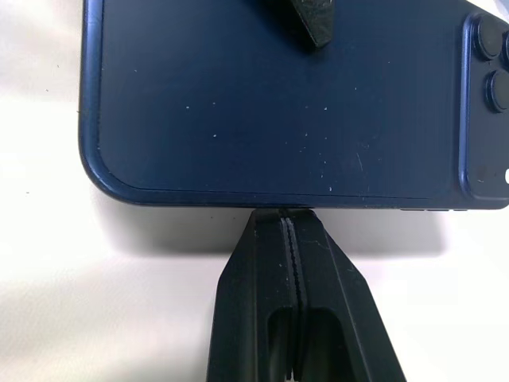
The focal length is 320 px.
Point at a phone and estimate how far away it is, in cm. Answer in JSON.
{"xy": [207, 109], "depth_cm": 7.6}
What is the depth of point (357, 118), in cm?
9.0
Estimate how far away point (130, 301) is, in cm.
9.2
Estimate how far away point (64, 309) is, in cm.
8.5
